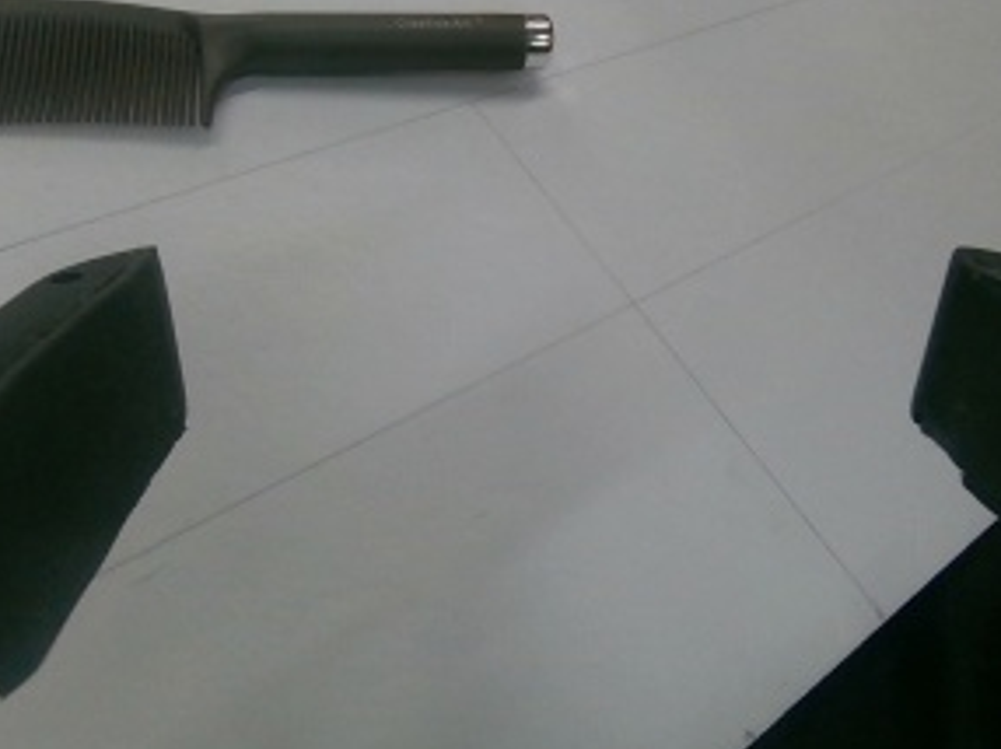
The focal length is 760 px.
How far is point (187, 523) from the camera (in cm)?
17.4
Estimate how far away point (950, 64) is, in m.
0.328
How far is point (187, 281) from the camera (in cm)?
20.5
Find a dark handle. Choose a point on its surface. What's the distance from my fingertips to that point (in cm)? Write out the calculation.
Where the fingertips would meet: pixel (534, 313), depth: about 10.8 cm
Dark handle: pixel (257, 43), depth: about 24.1 cm
Forward = object depth - fingertip depth = 24.1 - 10.8 = 13.3 cm
Right of the fingertips: about -8.2 cm
Down from the fingertips: about -9.2 cm
Straight-line distance = sqrt(forward^2 + right^2 + down^2) = sqrt(13.3^2 + (-8.2)^2 + (-9.2)^2) = 18.1 cm
